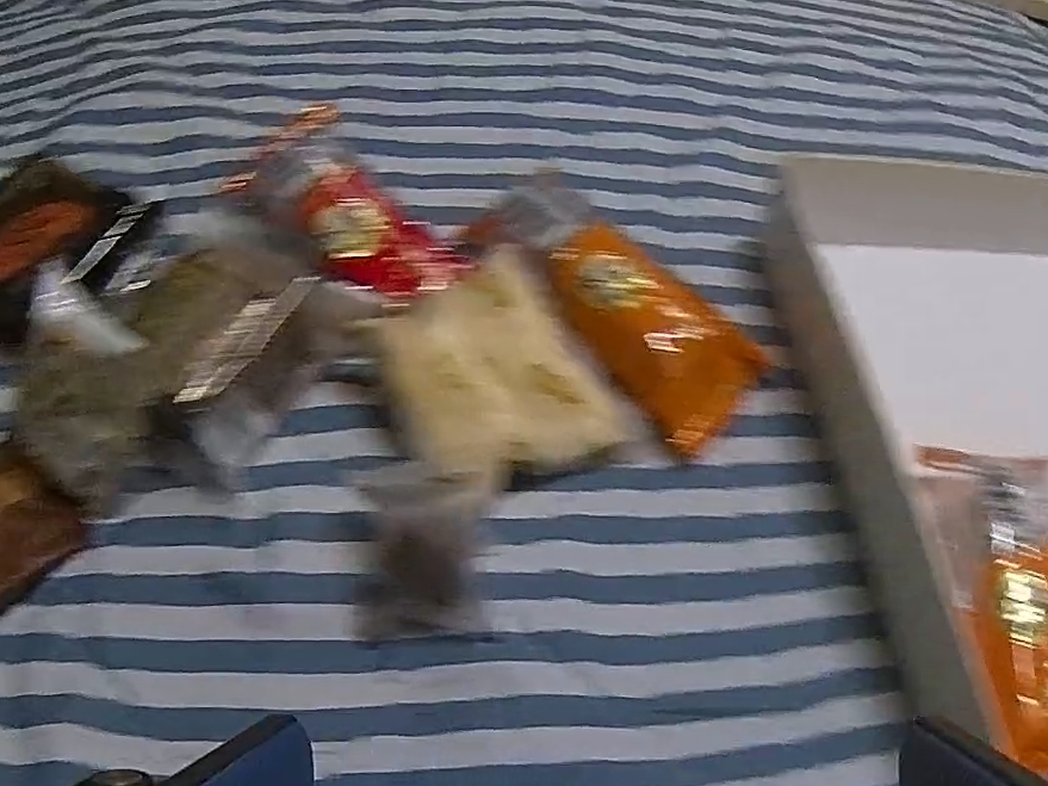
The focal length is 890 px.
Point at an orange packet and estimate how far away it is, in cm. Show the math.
Pixel: (651, 327)
Endpoints: (583, 342), (658, 265)
Size in the image = √((658 - 583)² + (342 - 265)²) = 107 px
Real size ≈ 4.0 cm
Depth = focal length × real size / size in the image = 890 × 4.0 / 107 = 33.3 cm
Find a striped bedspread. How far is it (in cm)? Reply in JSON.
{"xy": [609, 41], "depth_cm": 42.5}
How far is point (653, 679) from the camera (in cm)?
27.3
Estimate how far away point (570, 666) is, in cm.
26.8
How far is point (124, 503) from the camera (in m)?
0.26
